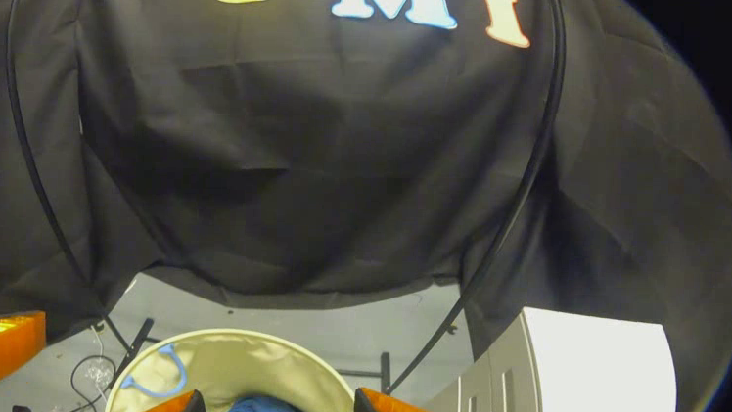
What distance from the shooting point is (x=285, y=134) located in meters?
0.884

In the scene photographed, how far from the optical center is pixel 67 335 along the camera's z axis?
0.735m

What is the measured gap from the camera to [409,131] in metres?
0.940

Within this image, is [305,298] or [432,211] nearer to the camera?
[432,211]

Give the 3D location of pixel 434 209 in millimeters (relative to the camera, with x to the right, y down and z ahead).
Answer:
(250, 10, 1116)

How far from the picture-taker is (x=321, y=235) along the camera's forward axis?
110.8cm

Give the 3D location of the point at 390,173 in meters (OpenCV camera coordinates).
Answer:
(0.084, -0.119, 1.018)

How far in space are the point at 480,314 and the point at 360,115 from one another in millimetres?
1094

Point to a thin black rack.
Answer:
(27,151)

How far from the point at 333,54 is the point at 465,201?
2.323 feet

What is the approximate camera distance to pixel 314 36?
0.751 metres

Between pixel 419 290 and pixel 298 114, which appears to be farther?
pixel 419 290

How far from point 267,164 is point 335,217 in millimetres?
308

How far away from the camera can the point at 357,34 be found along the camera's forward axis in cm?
76.5

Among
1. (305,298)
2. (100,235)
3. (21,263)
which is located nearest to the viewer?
(21,263)

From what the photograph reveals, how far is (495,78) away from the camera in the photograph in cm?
87.7

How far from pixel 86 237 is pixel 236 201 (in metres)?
0.582

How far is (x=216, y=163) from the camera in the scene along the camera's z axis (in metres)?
0.879
